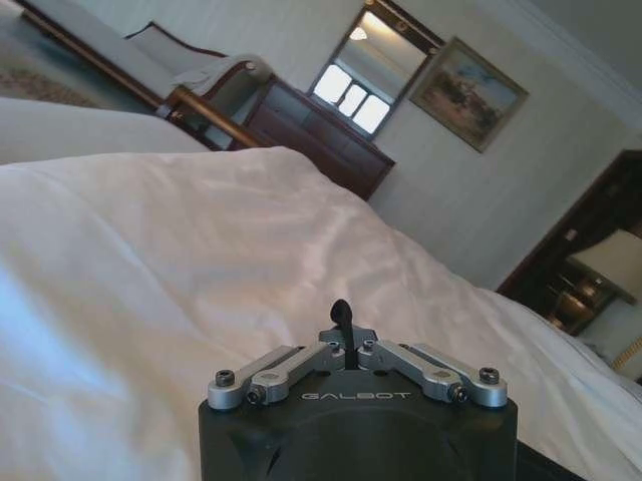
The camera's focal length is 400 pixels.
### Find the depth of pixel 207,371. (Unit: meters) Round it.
Approximately 0.26 m

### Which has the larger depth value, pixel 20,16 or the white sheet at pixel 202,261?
Pixel 20,16

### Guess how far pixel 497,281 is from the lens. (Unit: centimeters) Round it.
Approximately 369 cm

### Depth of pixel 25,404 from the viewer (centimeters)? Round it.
Approximately 17 cm

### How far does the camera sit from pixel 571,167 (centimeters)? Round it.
Approximately 340 cm

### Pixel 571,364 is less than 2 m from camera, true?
Yep

